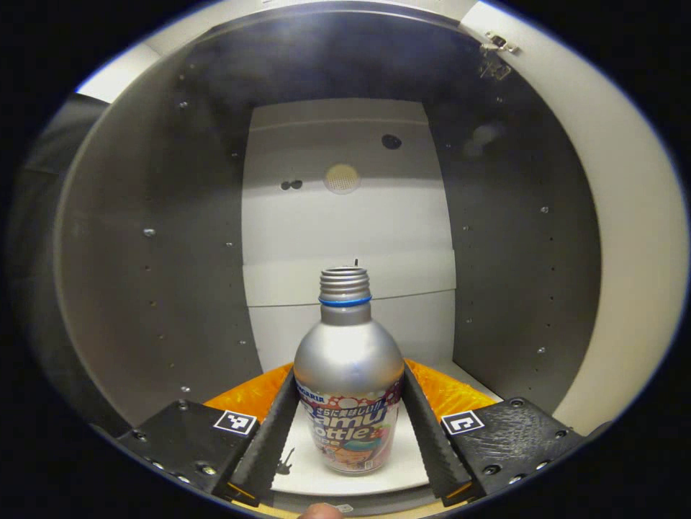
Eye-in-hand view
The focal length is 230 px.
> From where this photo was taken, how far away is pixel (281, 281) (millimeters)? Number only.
333
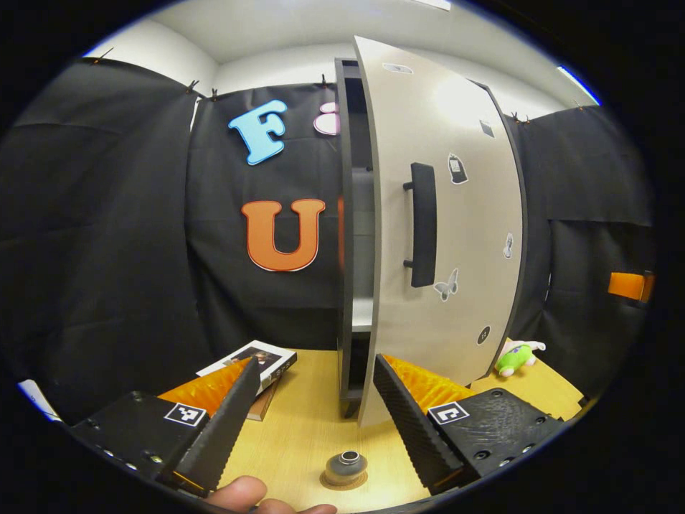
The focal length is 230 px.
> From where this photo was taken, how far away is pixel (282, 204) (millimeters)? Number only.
777
